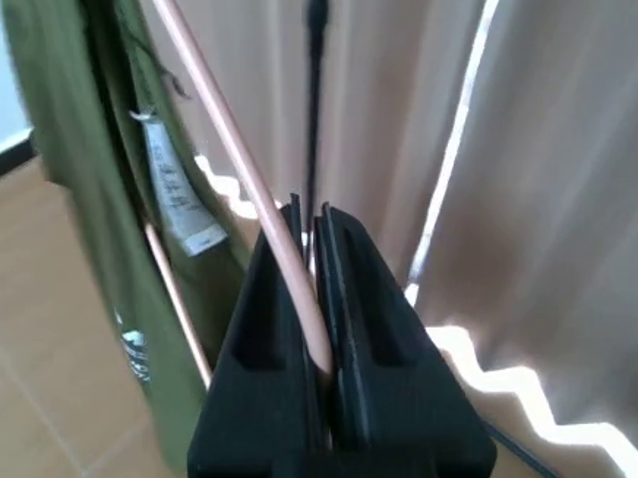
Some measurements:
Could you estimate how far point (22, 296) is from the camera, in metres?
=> 1.254 m
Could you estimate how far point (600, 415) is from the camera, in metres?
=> 1.005 m
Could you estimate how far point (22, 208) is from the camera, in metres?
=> 1.453 m
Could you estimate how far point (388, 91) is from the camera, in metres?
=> 0.754 m
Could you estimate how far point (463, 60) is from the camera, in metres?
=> 0.660 m
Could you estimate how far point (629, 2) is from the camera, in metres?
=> 0.519 m
